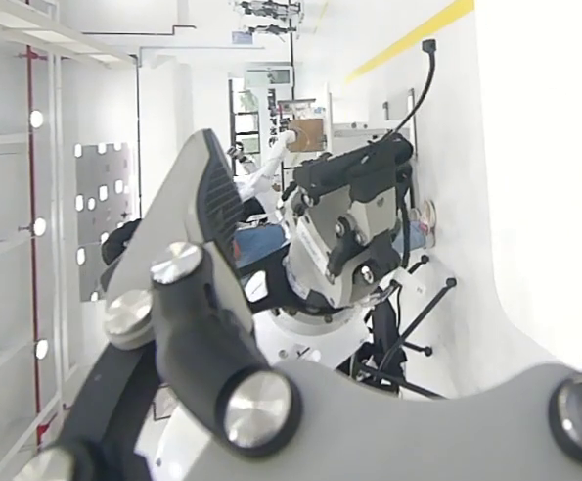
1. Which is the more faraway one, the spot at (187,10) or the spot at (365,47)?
the spot at (187,10)
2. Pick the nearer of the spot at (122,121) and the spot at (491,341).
the spot at (491,341)
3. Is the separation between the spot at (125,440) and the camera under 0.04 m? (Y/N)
N
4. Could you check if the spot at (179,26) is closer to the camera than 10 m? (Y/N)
Y
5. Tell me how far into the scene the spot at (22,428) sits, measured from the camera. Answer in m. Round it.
7.0 m
